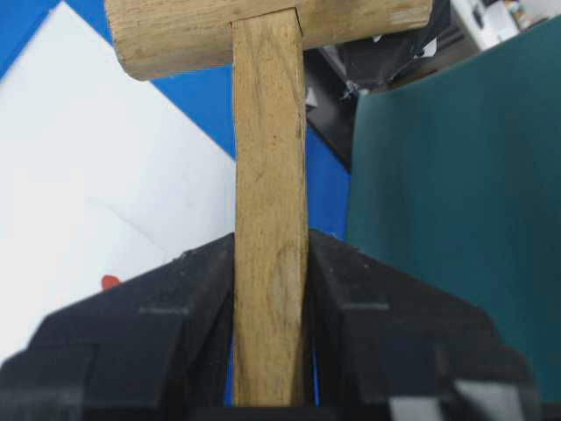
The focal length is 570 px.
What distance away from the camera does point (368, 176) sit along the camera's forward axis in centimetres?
62.1

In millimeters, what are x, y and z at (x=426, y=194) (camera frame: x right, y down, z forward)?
(144, -24, 549)

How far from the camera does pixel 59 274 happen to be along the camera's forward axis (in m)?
0.334

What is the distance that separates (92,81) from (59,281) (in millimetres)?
162

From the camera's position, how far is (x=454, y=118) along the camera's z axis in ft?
1.906

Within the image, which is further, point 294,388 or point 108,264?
point 108,264

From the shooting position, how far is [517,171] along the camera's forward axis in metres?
0.487

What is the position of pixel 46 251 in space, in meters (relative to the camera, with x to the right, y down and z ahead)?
(-0.135, 0.019, 0.334)

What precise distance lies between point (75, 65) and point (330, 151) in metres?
0.338

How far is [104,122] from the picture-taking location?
0.410 m

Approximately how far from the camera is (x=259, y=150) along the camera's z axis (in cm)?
13.7

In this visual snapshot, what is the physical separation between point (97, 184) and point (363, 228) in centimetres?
29.7

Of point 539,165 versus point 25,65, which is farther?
point 539,165

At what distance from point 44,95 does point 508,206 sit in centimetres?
36.4

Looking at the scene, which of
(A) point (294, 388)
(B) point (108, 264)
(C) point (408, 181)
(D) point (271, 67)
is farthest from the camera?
(C) point (408, 181)

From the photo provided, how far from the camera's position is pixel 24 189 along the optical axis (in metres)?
0.337

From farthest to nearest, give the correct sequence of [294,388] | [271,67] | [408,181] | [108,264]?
[408,181] > [108,264] > [271,67] > [294,388]

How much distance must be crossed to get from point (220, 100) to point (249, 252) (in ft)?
1.439

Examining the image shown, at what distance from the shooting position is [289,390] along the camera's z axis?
0.390ft

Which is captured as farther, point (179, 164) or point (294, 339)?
point (179, 164)

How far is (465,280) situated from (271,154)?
1.206ft

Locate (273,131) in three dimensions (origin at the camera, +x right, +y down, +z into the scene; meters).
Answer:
(-0.001, -0.021, 0.138)

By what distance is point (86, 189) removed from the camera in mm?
374
